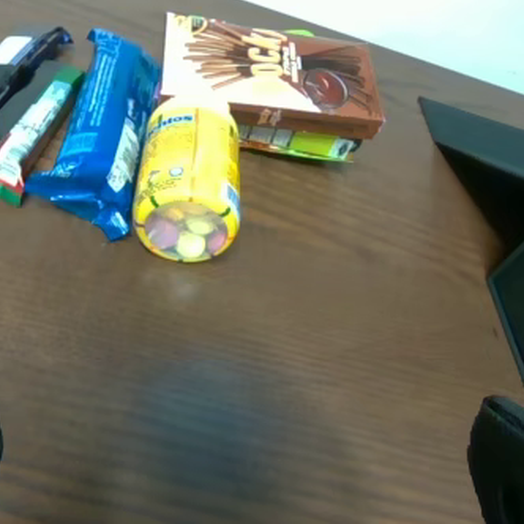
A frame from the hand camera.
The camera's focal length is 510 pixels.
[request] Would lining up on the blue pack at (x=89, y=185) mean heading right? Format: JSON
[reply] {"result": false}
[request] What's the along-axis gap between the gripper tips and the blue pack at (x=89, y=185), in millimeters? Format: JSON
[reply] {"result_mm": 176}
